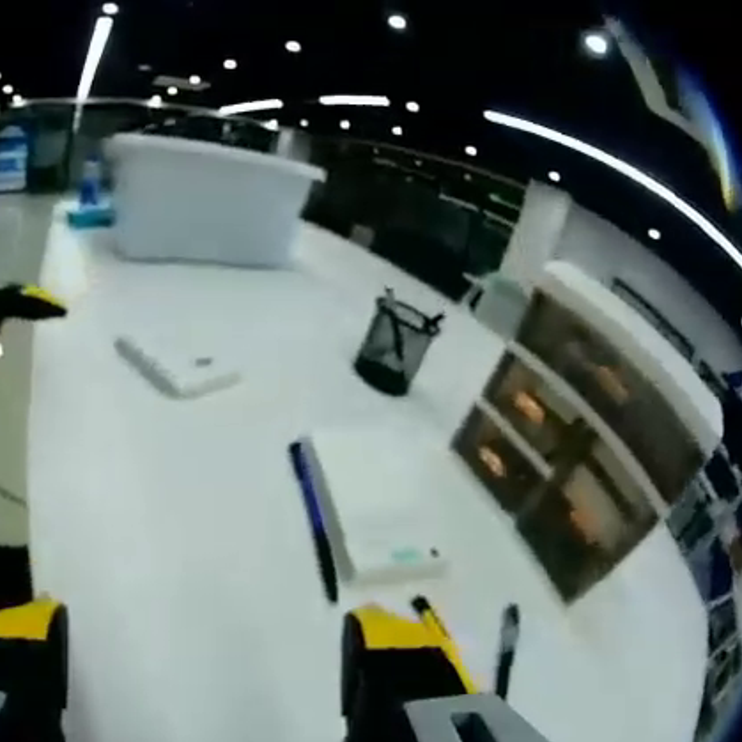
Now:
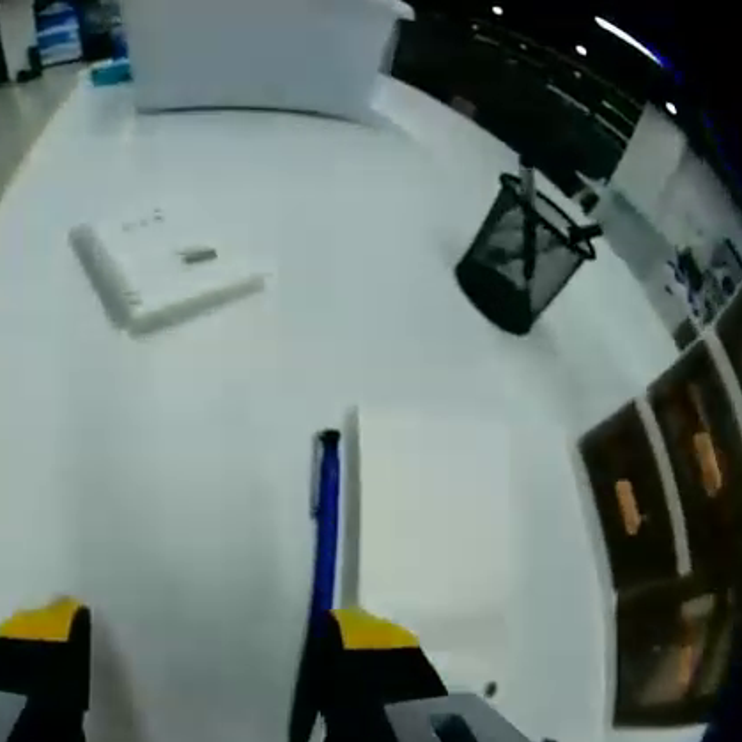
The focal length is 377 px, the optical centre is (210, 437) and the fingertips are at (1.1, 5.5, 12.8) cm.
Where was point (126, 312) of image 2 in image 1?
[172, 385]
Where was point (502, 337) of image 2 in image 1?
[389, 399]
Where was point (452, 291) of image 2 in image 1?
[353, 377]
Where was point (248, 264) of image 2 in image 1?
[231, 366]
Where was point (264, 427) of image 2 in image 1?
[258, 447]
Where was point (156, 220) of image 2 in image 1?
[171, 338]
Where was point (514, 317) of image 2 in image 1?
[395, 386]
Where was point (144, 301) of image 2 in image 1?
[181, 381]
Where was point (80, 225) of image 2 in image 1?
[122, 334]
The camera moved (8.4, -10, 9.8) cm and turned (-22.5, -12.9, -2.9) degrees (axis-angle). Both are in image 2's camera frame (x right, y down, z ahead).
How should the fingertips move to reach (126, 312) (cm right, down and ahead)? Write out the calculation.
In image 1: (172, 385)
Lens distortion: small
With the camera's turn undone = (172, 385) rotated by (22.5, 12.9, 2.9) degrees = (266, 215)
Shift in x = 266 - 126 = 140 px
Pixels from centre = 266 - 210 = 56 px
Depth = (focal length * move right - pixels from centre * move ahead) / shift = (377 * 8.4 - 56 * 9.8) / 140 = (3166.8 - 548.8) / 140 = 2618 / 140 = 18.7 cm
Right of the camera: about -4.4 cm
Down from the camera: about -6.6 cm
Offset = (right, down, depth) - fingertips = (-4.4, -6.6, 18.7) - (1.1, 5.5, 12.8) = (-5.5, -12.1, 5.9) cm
Between the fingers? no
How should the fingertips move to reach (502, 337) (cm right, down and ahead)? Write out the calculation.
In image 1: (389, 399)
Lens distortion: too large to triangulate
Depth: about 20.4 cm
Right of the camera: about 21.0 cm
Down from the camera: about -7.3 cm
Offset = (right, down, depth) - fingertips = (21.0, -7.3, 20.4) - (1.1, 5.5, 12.8) = (19.9, -12.8, 7.6) cm
Between the fingers? no
